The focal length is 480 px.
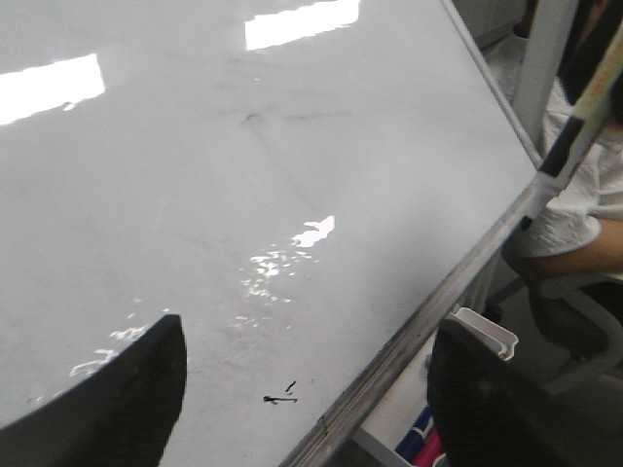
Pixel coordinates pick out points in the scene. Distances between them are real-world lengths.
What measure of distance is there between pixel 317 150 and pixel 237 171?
0.242 feet

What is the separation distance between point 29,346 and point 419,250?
10.91 inches

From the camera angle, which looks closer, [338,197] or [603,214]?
[338,197]

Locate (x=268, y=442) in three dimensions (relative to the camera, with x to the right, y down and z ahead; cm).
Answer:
(-2.3, 12.0, 25.4)

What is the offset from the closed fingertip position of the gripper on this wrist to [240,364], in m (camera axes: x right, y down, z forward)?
(-0.038, 0.048, 0.142)

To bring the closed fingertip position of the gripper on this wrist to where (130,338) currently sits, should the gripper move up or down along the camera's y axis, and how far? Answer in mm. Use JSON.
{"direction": "down", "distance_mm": 26}

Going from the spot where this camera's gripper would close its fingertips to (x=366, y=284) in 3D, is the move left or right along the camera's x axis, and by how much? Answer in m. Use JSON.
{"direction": "right", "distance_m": 0.039}

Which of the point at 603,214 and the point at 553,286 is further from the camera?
the point at 553,286

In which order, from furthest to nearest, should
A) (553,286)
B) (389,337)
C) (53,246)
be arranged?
(553,286) > (389,337) > (53,246)

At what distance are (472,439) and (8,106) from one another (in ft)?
0.771

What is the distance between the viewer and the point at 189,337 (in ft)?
0.805

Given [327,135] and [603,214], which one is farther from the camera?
[603,214]

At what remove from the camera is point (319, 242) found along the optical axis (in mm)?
320

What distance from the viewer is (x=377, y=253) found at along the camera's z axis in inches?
13.99

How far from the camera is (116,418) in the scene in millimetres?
74

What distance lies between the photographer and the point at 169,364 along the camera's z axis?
0.098 meters

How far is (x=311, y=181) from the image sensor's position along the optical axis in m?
0.331

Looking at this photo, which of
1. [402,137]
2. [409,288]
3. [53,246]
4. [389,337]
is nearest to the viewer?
[53,246]

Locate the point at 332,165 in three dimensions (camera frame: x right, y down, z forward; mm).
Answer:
(15, -35, 349)

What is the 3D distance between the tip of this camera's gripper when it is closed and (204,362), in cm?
14.7

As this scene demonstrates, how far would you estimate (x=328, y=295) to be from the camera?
31.2 centimetres

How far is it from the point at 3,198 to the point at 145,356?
0.539ft

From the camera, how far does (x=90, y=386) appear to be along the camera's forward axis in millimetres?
79

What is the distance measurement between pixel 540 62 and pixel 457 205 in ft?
0.640

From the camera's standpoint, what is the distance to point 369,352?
321 mm

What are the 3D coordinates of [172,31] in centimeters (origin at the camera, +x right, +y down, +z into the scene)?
(-8.5, -11.1, 29.4)

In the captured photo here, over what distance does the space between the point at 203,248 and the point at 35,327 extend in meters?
0.088
